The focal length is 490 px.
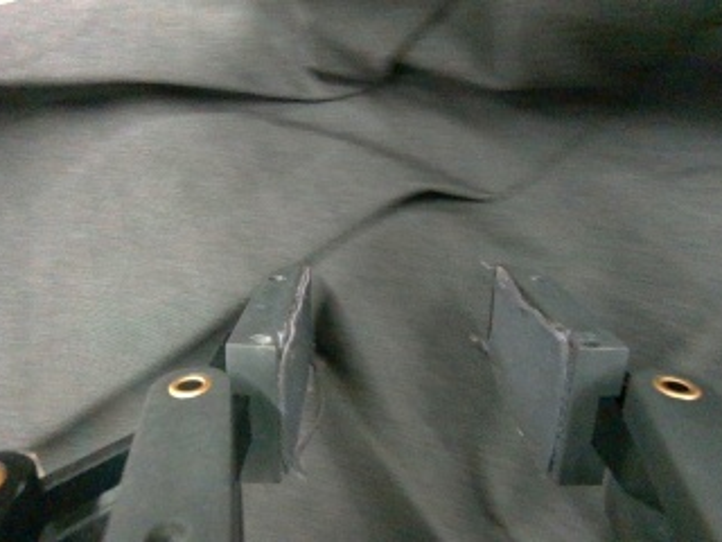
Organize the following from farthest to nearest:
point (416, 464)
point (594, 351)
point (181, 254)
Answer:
point (181, 254) > point (416, 464) > point (594, 351)

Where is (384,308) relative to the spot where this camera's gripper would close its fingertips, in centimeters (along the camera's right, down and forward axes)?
(-0.1, 0.5, 4.3)

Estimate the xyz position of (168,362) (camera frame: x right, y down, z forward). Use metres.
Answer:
(-0.057, 0.027, 0.145)

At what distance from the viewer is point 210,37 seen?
7.27 inches

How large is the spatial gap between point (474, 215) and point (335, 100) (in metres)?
0.072

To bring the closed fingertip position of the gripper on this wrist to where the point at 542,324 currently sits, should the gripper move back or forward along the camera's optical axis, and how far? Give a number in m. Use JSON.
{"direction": "back", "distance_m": 0.030}

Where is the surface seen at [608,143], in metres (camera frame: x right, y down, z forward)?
(0.087, -0.045, 0.173)

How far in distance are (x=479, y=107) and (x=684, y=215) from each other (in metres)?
0.078

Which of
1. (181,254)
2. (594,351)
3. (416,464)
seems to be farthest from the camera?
(181,254)

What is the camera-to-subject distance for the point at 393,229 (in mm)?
169

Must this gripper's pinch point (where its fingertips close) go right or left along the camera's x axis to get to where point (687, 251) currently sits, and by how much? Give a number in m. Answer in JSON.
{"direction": "right", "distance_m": 0.091}

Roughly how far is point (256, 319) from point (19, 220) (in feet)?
0.495

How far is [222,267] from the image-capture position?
164 millimetres

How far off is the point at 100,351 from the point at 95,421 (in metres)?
0.024

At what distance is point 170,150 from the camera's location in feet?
0.602

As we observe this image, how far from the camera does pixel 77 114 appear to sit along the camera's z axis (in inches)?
7.81

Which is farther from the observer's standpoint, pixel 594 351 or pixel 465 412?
pixel 465 412

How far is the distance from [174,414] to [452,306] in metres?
0.106

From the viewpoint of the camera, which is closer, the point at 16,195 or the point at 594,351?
the point at 594,351

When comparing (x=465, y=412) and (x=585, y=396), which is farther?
(x=465, y=412)

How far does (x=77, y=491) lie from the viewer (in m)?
0.062

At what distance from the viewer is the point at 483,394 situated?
0.443 feet

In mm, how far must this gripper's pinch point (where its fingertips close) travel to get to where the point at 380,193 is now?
68

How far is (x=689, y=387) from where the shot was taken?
67 millimetres

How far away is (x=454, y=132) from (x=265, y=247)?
80 millimetres

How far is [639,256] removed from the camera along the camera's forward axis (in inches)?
6.02

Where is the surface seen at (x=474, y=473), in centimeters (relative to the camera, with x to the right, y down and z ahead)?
(2.8, 5.0, 12.1)
